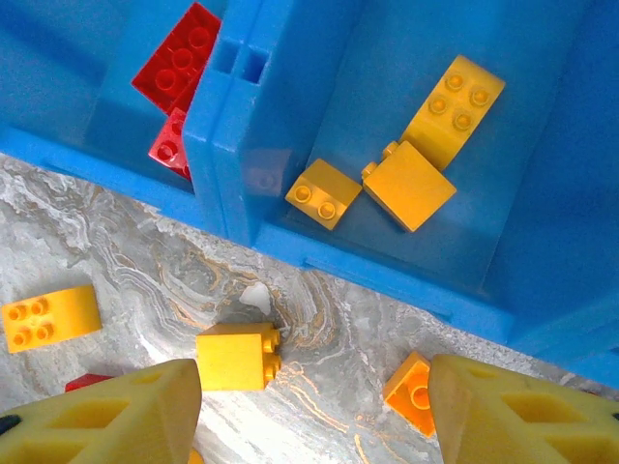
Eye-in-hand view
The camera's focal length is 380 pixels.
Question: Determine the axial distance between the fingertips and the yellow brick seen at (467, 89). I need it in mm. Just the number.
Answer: 153

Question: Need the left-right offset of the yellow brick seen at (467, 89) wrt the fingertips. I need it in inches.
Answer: 3.4 to the right

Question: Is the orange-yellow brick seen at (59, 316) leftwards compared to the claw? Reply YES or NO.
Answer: YES.

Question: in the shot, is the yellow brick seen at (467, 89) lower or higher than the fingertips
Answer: Higher.

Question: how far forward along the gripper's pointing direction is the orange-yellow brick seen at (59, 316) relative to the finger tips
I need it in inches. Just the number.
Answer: 4.9

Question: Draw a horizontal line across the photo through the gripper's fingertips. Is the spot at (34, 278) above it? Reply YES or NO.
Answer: YES.

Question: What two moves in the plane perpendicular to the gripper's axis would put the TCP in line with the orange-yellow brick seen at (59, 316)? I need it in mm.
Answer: 161 to the left and 79 down

